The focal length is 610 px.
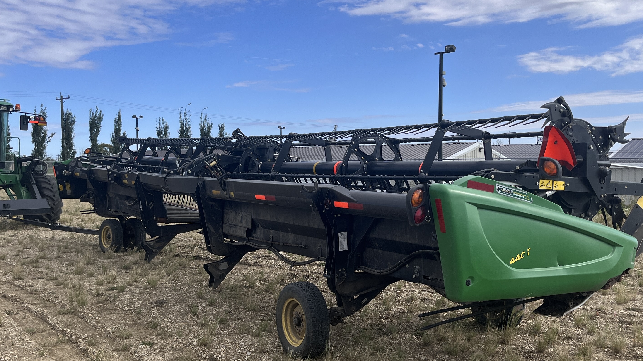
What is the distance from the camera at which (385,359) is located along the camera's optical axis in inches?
194

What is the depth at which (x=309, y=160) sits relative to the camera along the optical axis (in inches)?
365

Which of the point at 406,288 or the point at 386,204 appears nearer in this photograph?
the point at 386,204

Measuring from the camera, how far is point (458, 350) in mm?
5142

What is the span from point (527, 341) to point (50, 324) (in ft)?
15.2

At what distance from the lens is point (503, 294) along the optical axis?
3.77 m

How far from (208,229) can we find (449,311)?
2866 mm

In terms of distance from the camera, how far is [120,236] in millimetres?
10330

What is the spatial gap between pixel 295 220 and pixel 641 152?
2614 cm

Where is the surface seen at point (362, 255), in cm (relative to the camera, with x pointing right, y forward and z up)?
(35, 503, -62)

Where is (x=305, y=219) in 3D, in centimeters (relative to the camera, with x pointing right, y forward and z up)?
(-14, 547, -35)

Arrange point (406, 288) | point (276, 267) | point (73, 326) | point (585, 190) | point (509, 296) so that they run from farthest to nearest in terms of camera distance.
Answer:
1. point (276, 267)
2. point (406, 288)
3. point (73, 326)
4. point (585, 190)
5. point (509, 296)

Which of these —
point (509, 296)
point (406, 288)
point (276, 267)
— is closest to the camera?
point (509, 296)

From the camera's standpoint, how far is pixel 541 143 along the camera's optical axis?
17.2 ft

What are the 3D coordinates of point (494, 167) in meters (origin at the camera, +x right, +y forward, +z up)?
(1.61, 5.58, 0.12)

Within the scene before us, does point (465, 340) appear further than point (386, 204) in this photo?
Yes

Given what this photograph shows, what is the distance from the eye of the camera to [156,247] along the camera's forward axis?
888 centimetres

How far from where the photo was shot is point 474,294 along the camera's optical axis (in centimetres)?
364

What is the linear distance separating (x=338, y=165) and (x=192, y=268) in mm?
3156

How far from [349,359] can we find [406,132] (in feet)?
8.76

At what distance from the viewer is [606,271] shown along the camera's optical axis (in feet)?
13.5

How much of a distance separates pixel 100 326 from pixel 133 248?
453 cm

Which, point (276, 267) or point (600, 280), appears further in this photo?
point (276, 267)
